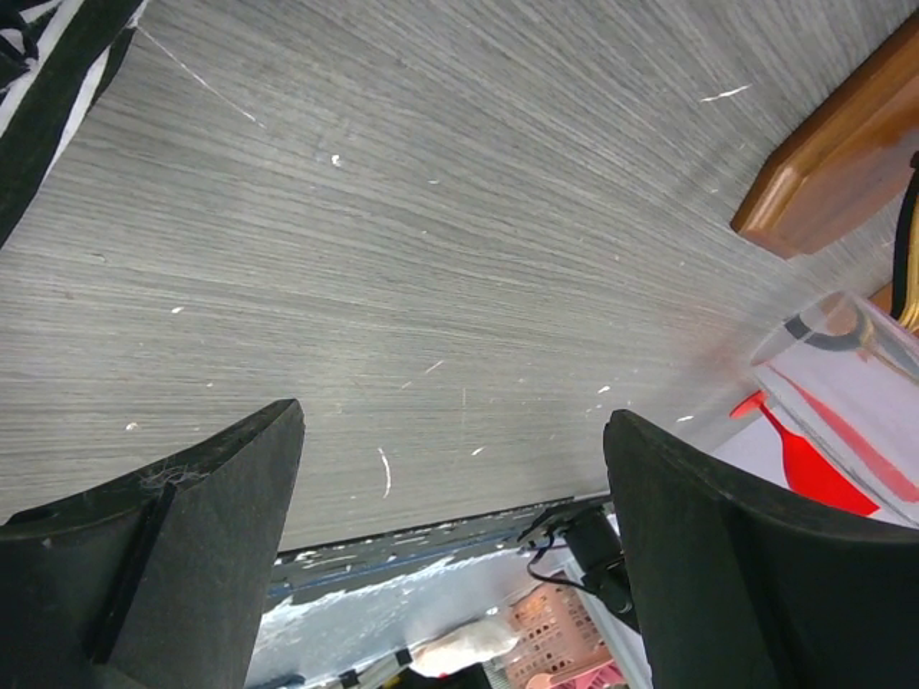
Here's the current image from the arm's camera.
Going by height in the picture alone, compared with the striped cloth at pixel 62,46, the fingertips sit lower.
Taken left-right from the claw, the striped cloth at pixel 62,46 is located 3.0 inches left.
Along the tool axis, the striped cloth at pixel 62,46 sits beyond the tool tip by 1.3 inches.
